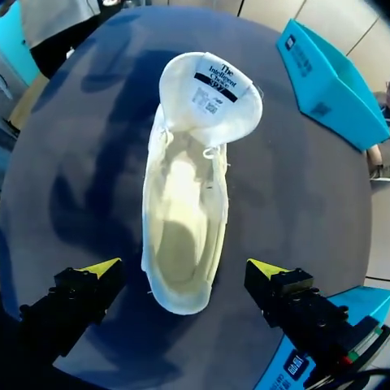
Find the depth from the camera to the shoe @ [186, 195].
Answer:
Looks like 0.229 m.
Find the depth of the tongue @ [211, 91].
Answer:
Looks like 0.113 m.
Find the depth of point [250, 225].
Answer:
Looks like 0.246 m.
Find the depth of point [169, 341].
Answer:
Looks like 0.195 m.
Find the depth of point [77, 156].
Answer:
Looks like 0.230 m.
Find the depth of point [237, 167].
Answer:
Looks like 0.260 m.
